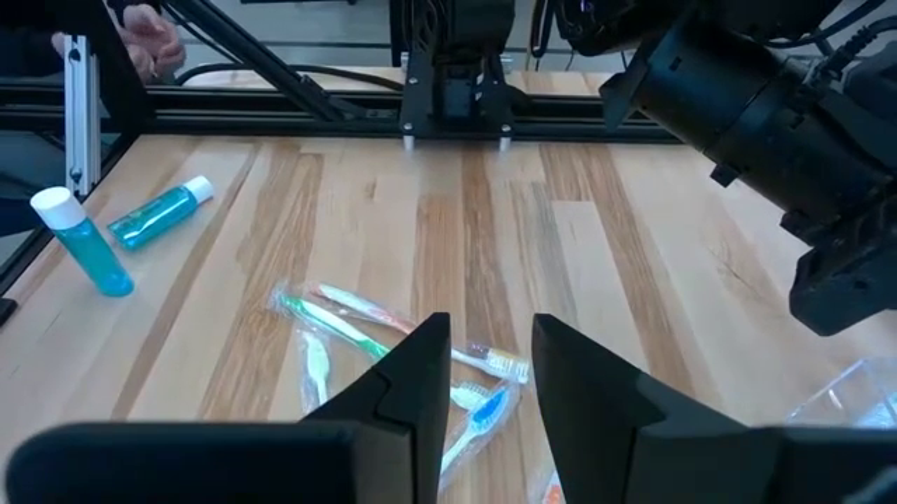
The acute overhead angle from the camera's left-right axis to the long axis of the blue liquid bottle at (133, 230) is 53 deg.
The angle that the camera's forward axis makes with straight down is 43 deg.
